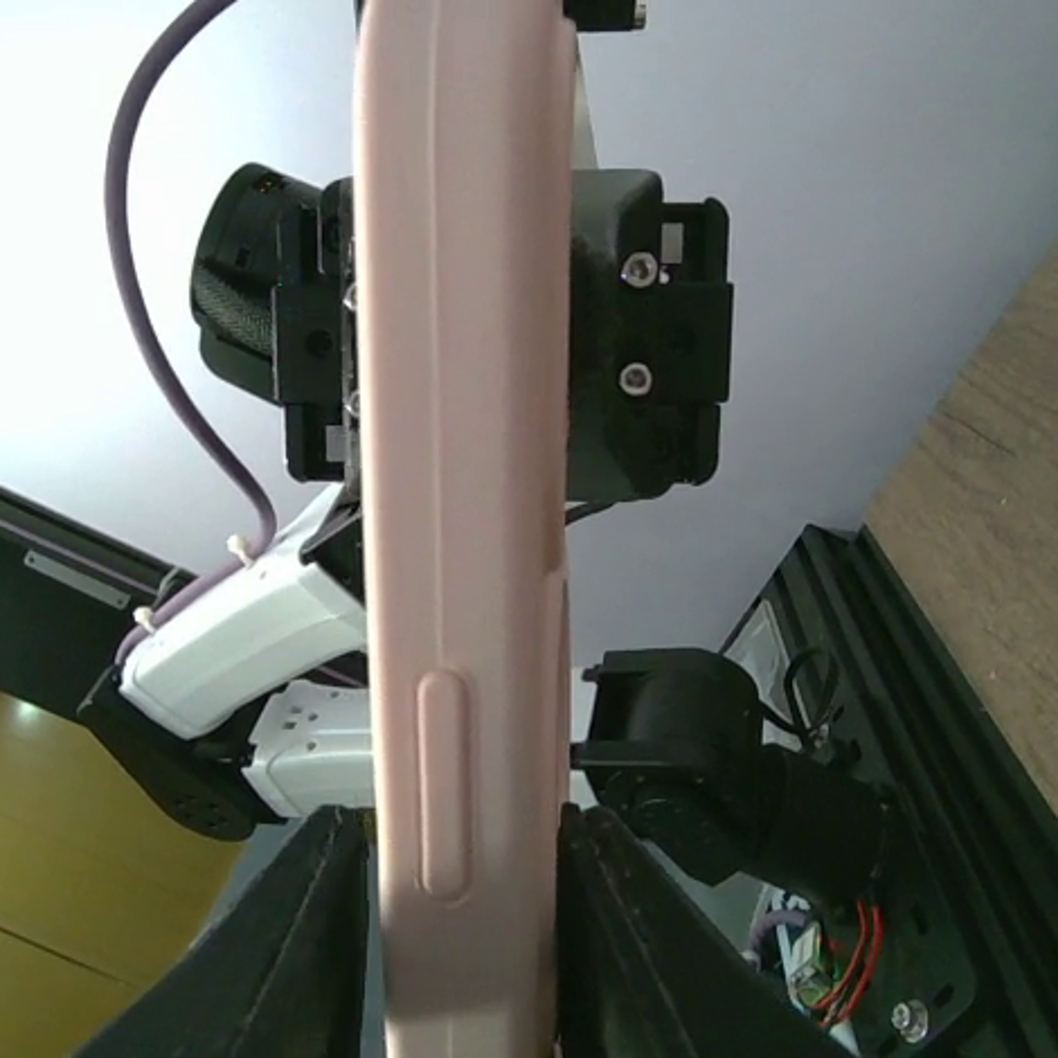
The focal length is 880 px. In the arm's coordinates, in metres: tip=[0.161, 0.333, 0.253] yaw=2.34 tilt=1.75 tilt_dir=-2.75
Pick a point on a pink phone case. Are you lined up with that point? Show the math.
Pink phone case: pixel (462, 79)
Going straight down, the gripper lands: right of the picture
Offset right in the picture ≈ 0.059 m, after correcting for the viewing angle (in raw pixels, the point is left of the landing spot)
Offset up in the picture ≈ -0.036 m
Picture right, in the arm's axes = (cos(yaw), sin(yaw)) = (cos(2.34), sin(2.34)) = (-0.696, 0.718)
Picture up, in the arm's axes = (-sin(yaw), cos(yaw)) = (-0.718, -0.696)
Move = offset right · picture right + offset up · picture up = 0.059 · (-0.696, 0.718) + (-0.036) · (-0.718, -0.696) = (-0.015, 0.067) m
Goal = tip + move = (0.161, 0.333) + (-0.015, 0.067) = (0.146, 0.400) m
Distance to move = √((-0.015)² + 0.067²) = 0.069 m
Lined up (within 0.02 m)? 0.069 ≥ 0.02, so no
